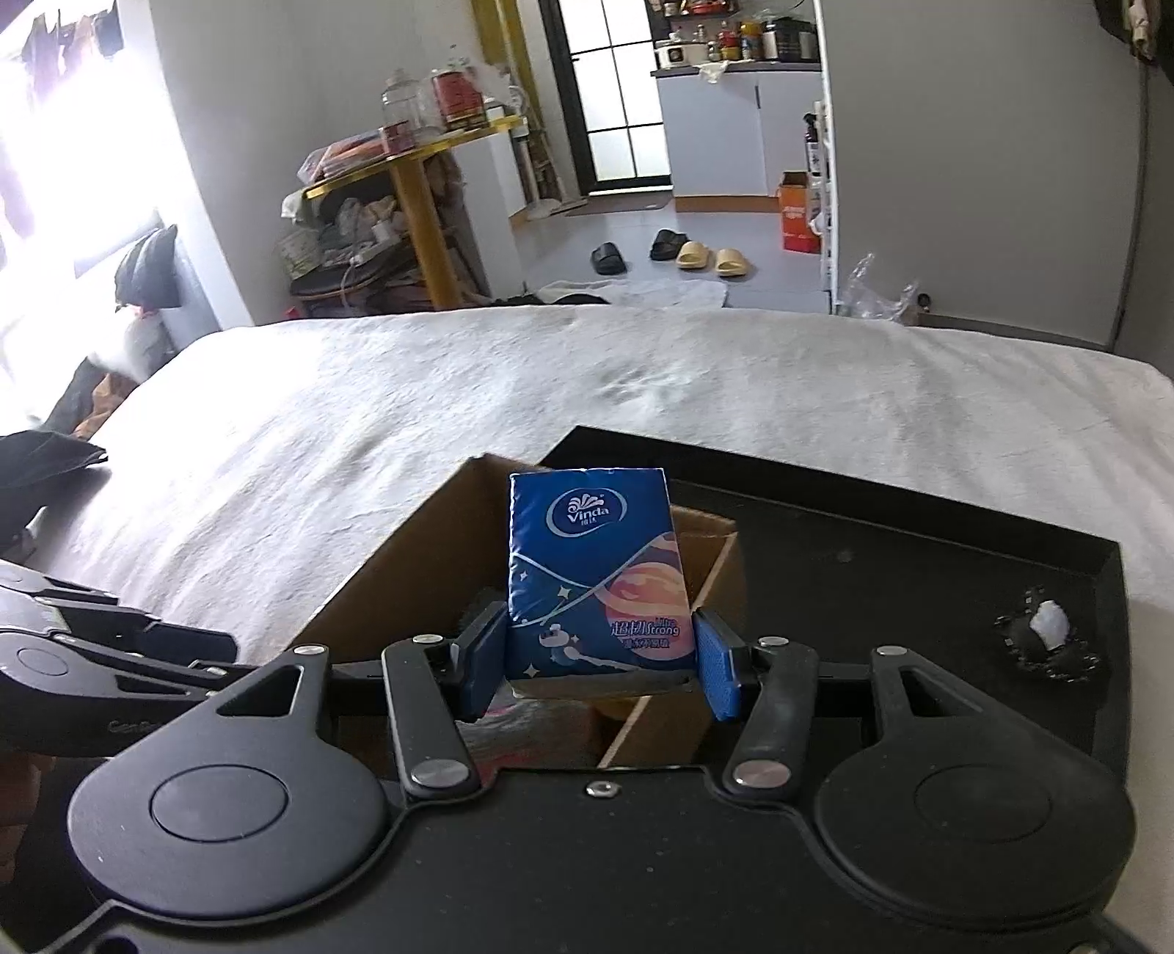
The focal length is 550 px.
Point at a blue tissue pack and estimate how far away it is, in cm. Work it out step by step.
Pixel: (596, 581)
Opposite edges: (508, 578), (681, 569)
Span in pixels = √((681 − 508)² + (578 − 569)²) = 173 px
Physical span ≈ 4.1 cm
Distance = focal length × physical span ÷ span in pixels = 550 × 4.1 ÷ 173 = 13.0 cm
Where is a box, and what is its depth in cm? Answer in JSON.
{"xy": [792, 190], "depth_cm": 171.2}
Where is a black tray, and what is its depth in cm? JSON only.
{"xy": [853, 564], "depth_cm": 30.4}
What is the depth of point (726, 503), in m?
0.36
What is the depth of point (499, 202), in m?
1.72
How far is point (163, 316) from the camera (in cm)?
169.0
